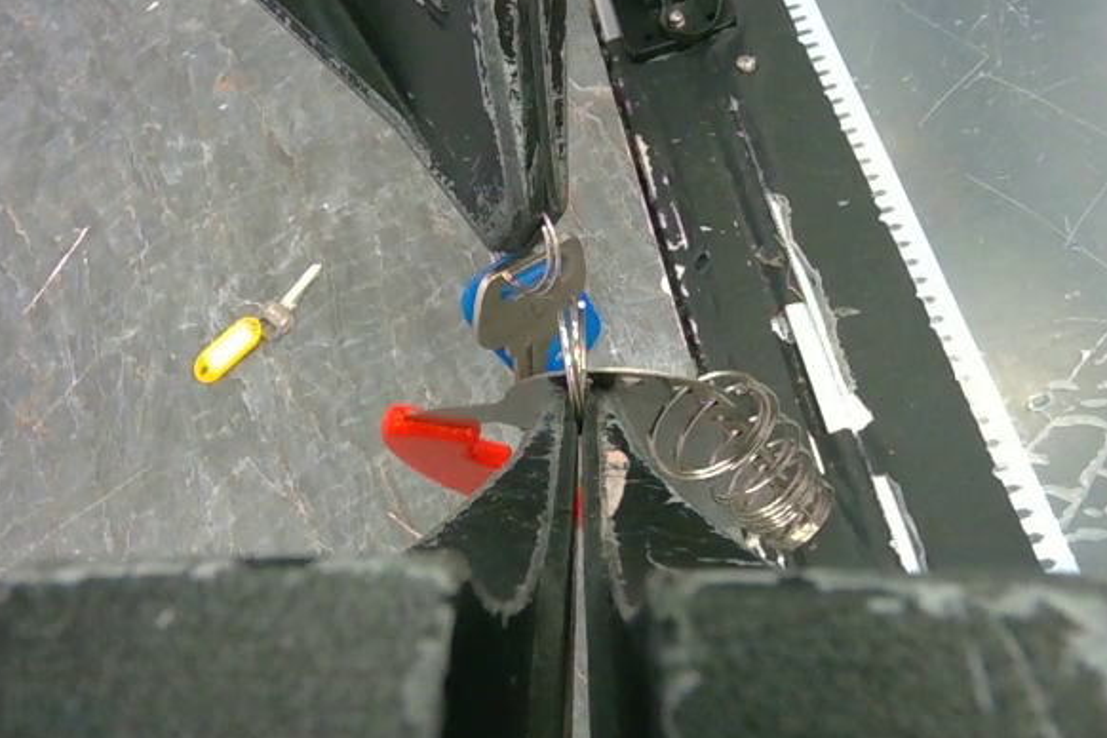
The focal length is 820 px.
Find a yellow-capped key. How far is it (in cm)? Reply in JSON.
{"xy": [233, 343], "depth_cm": 48.1}
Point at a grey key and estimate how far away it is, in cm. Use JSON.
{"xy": [520, 322], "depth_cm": 15.1}
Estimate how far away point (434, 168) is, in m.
0.140
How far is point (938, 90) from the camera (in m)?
0.454
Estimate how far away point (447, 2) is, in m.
0.125
